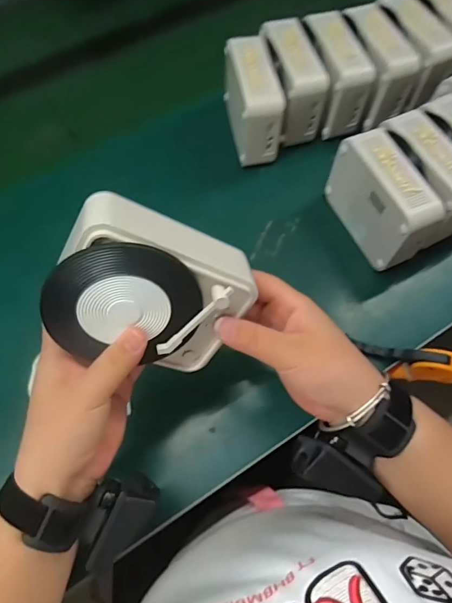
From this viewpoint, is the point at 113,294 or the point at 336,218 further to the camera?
the point at 336,218

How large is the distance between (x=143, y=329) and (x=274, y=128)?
1.051 feet

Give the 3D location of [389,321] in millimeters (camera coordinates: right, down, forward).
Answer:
(178, 22, 458)

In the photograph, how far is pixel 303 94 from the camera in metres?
0.482

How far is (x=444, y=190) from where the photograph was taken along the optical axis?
0.410 meters

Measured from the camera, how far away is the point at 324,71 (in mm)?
477

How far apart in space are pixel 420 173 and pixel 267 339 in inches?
10.13

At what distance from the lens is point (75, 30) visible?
80.2 cm

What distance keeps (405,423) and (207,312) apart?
161 mm

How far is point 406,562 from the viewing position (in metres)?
0.248

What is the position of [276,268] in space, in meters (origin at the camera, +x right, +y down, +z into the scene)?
(0.057, -0.037, 0.476)

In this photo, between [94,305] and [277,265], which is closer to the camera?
[94,305]

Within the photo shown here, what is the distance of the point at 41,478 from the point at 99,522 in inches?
2.33

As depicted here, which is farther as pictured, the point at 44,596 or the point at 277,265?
the point at 277,265

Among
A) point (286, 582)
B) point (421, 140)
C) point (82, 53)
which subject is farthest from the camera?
point (82, 53)

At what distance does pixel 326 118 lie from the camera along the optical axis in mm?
523

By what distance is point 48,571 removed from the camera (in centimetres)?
29.6

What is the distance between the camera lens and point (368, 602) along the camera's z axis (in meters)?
0.228

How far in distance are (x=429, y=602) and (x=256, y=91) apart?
0.465m

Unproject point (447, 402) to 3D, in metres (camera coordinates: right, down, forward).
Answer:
(0.789, 0.360, 1.495)

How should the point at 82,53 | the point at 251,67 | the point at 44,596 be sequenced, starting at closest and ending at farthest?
the point at 44,596, the point at 251,67, the point at 82,53

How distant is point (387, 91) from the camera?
1.648ft

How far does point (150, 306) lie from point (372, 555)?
8.17 inches
